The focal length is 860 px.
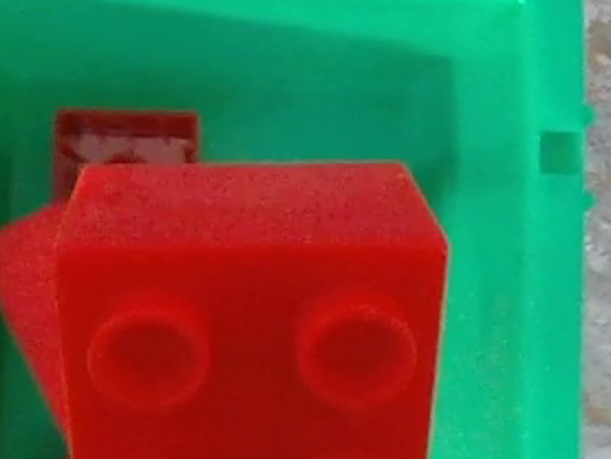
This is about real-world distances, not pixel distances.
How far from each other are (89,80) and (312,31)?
5.5 centimetres

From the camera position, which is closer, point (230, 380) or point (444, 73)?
point (230, 380)

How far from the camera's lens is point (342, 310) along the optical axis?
0.068 meters

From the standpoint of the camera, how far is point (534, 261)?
141 millimetres

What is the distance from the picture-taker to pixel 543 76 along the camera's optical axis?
142 mm

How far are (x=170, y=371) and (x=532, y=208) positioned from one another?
87mm

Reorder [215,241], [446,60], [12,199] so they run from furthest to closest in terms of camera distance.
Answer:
[12,199] > [446,60] > [215,241]

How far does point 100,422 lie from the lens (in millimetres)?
72

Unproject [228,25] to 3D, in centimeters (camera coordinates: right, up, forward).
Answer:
(-1.4, 3.7, 15.4)

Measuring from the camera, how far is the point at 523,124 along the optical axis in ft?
0.467

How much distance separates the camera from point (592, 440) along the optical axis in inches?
8.71

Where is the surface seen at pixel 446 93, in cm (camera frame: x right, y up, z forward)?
(2.9, 2.8, 17.9)

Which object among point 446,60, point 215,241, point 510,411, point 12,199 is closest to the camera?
point 215,241

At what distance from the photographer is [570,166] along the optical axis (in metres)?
0.142

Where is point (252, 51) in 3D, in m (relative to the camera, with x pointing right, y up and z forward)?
(-0.010, 0.034, 0.166)

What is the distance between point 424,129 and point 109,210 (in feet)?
0.444

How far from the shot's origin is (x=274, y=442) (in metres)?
0.074

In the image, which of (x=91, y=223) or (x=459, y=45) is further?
(x=459, y=45)

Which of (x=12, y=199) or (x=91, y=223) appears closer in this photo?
(x=91, y=223)

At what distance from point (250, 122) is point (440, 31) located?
0.062m

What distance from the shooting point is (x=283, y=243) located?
0.067 metres

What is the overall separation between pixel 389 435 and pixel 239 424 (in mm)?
13
